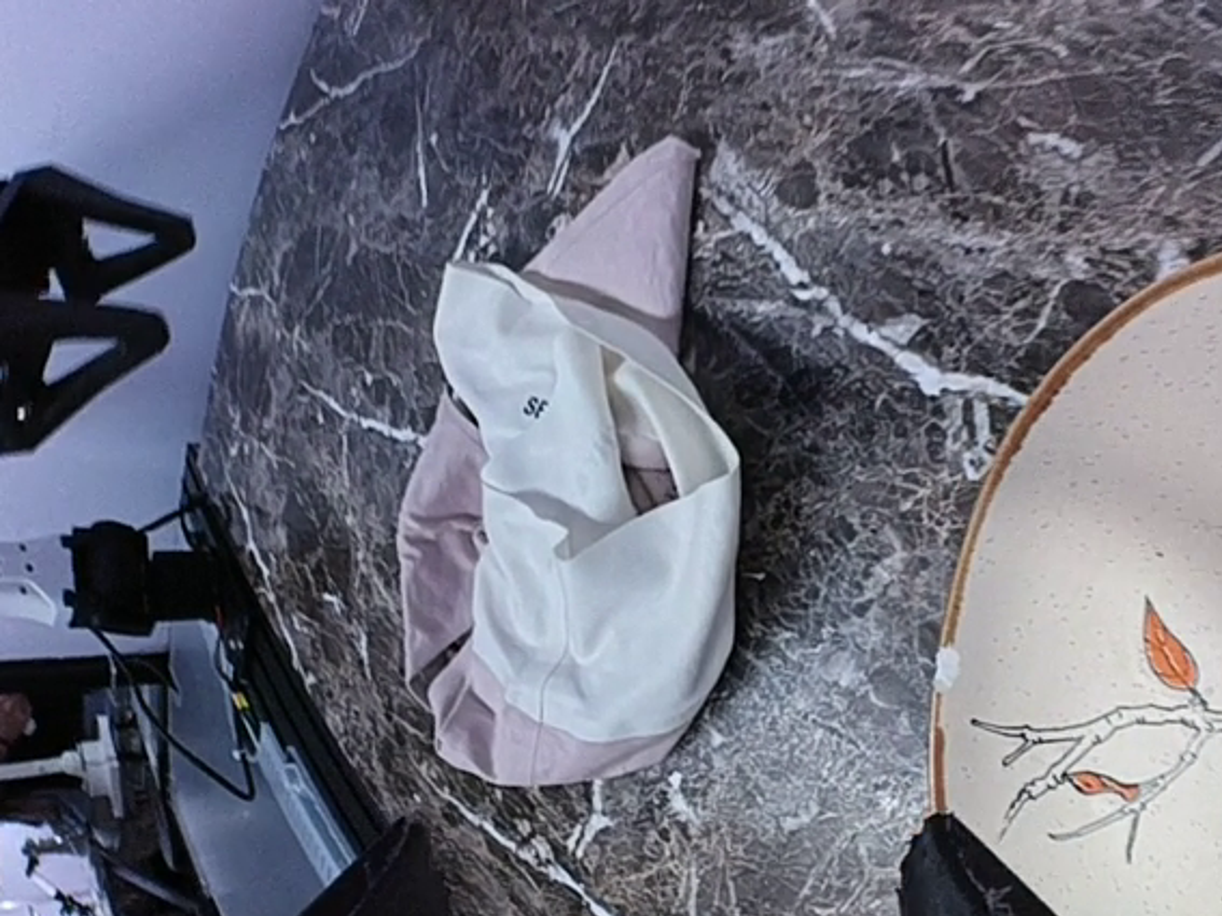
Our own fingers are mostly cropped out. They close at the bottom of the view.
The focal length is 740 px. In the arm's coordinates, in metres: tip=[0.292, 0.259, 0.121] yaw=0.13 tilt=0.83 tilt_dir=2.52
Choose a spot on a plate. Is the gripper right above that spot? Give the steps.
Plate: at (1156, 731)
Spot straight below the gripper: (942, 738)
Error right in the picture ~ 0.057 m
Error up in the picture ~ 0.007 m
Picture right, in the arm's axes = (cos(yaw), sin(yaw)) = (cos(0.13), sin(0.13)) = (0.992, 0.130)
Picture up, in the arm's axes = (-sin(yaw), cos(yaw)) = (-0.130, 0.992)
Move = error right * picture right + error up * picture up = 0.057 * (0.992, 0.130) + 0.007 * (-0.130, 0.992) = (0.056, 0.014) m
Target = tip + move = (0.292, 0.259) + (0.056, 0.014) = (0.348, 0.273) m
Distance to move = sqrt(0.056**2 + 0.014**2) = 0.058 m
Lined up (within 0.02 m)? 0.058 >= 0.02, so no
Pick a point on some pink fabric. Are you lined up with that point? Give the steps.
Pink fabric: at (619, 257)
Spot straight below the gripper: (942, 738)
Error right in the picture ~ -0.099 m
Error up in the picture ~ 0.153 m
Picture right, in the arm's axes = (cos(yaw), sin(yaw)) = (cos(0.13), sin(0.13)) = (0.992, 0.130)
Picture up, in the arm's axes = (-sin(yaw), cos(yaw)) = (-0.130, 0.992)
Move = error right * picture right + error up * picture up = -0.099 * (0.992, 0.130) + 0.153 * (-0.130, 0.992) = (-0.118, 0.139) m
Target = tip + move = (0.292, 0.259) + (-0.118, 0.139) = (0.174, 0.398) m
Distance to move = sqrt((-0.118)**2 + 0.139**2) = 0.182 m
Lined up (within 0.02 m)? 0.182 >= 0.02, so no
